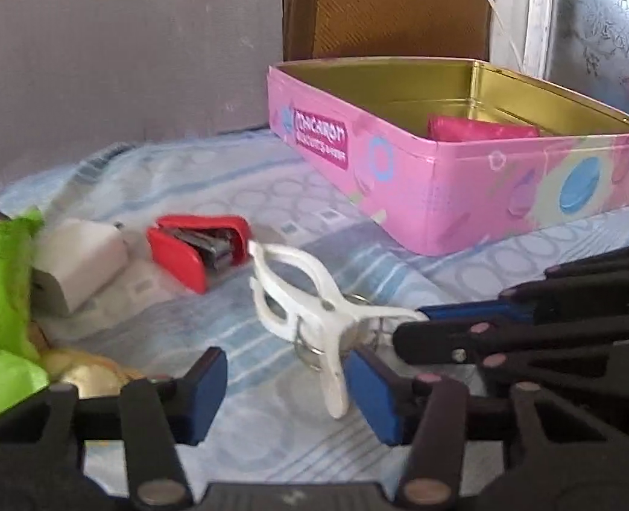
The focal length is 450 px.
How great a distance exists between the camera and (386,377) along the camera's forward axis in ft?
0.381

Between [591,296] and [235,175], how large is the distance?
0.286 metres

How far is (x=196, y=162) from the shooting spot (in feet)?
1.259

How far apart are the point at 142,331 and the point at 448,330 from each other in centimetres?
14.1

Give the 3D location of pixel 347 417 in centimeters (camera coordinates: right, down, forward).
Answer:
(1.3, 6.4, 17.0)

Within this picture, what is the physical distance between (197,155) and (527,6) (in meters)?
0.581

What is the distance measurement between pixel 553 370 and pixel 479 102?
1.747 feet

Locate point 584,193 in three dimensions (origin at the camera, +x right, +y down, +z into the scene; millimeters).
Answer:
(212, -48, 306)

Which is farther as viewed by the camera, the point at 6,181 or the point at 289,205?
the point at 6,181

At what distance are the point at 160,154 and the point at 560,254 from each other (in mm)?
343

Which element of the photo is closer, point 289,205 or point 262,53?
point 289,205

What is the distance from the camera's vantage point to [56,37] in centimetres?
34.0

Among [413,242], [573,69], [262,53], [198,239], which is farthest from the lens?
[573,69]

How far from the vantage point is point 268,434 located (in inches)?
6.39

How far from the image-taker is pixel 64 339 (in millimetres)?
196

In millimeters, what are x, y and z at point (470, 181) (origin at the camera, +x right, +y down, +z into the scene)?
(93, -44, 254)

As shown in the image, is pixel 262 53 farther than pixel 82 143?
Yes

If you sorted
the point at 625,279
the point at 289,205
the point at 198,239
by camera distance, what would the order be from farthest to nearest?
the point at 289,205 > the point at 198,239 > the point at 625,279

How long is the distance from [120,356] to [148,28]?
0.344 metres

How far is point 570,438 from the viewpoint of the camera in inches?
3.06

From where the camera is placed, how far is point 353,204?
324 mm

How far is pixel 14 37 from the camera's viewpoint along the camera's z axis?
12.41 inches

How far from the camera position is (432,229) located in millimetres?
263
